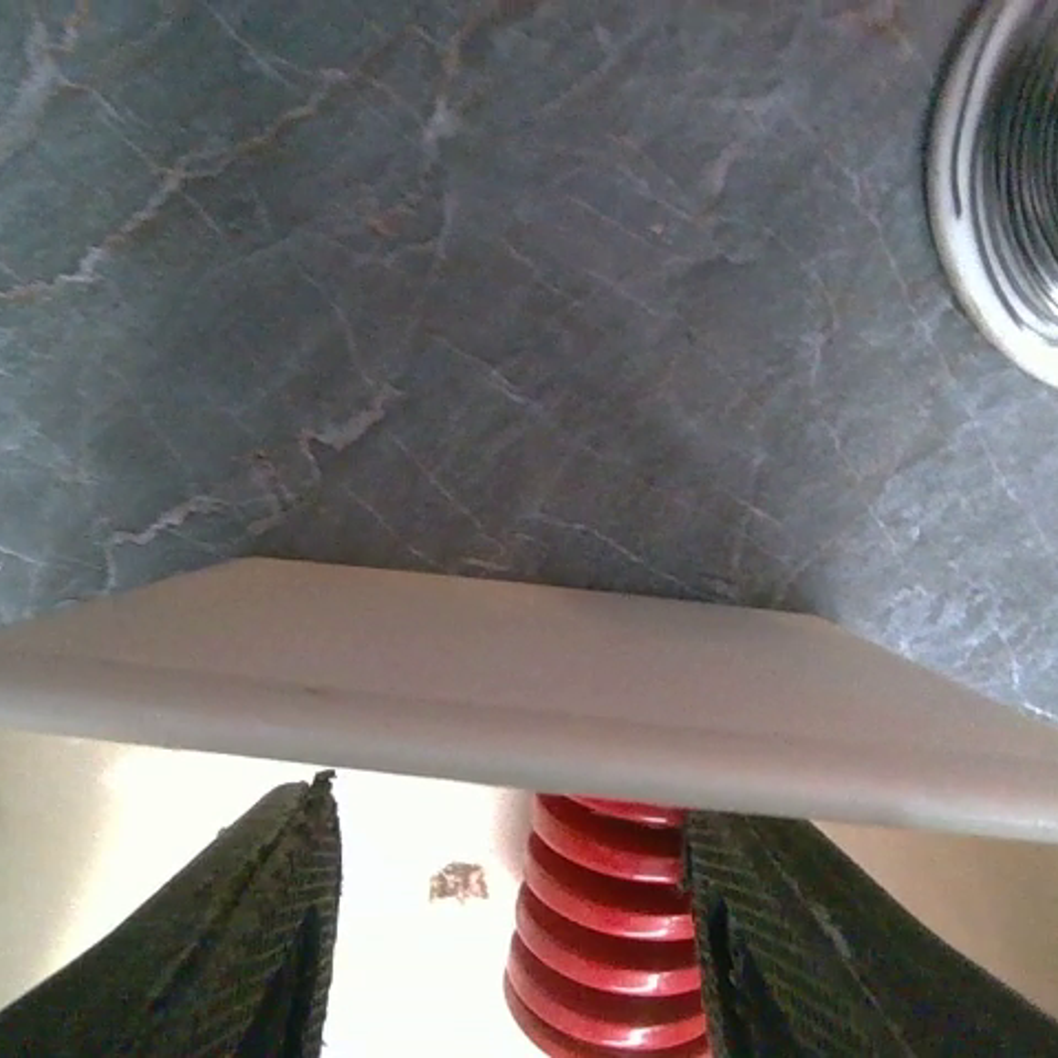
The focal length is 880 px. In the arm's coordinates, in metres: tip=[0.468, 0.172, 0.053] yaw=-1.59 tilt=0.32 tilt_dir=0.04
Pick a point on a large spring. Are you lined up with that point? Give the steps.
Large spring: at (611, 951)
Where the gripper would land: (495, 721)
Offset right in the picture ≈ 0.015 m
Offset up in the picture ≈ -0.021 m
Picture right, in the arm's axes = (cos(yaw), sin(yaw)) = (cos(-1.59), sin(-1.59)) = (-0.019, -1.000)
Picture up, in the arm's axes = (-sin(yaw), cos(yaw)) = (1.000, -0.019)
Move = offset right × picture right + offset up × picture up = 0.015 × (-0.019, -1.000) + (-0.021) × (1.000, -0.019) = (-0.021, -0.015) m
New position = tip + move = (0.468, 0.172) + (-0.021, -0.015) = (0.447, 0.157) m
Distance to move = √((-0.021)² + (-0.015)²) = 0.026 m
Lined up (within 0.02 m)? 0.026 ≥ 0.02, so no
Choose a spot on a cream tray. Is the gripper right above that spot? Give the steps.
Cream tray: at (448, 686)
Where the gripper would land: (495, 721)
Offset right in the picture ≈ -0.001 m
Offset up in the picture ≈ 0.026 m
Picture right, in the arm's axes = (cos(yaw), sin(yaw)) = (cos(-1.59), sin(-1.59)) = (-0.019, -1.000)
Picture up, in the arm's axes = (-sin(yaw), cos(yaw)) = (1.000, -0.019)
Move = offset right × picture right + offset up × picture up = -0.001 × (-0.019, -1.000) + 0.026 × (1.000, -0.019) = (0.026, 0.001) m
New position = tip + move = (0.468, 0.172) + (0.026, 0.001) = (0.494, 0.173) m
Distance to move = √(0.026² + 0.001²) = 0.026 m
Lined up (within 0.02 m)? 0.026 ≥ 0.02, so no
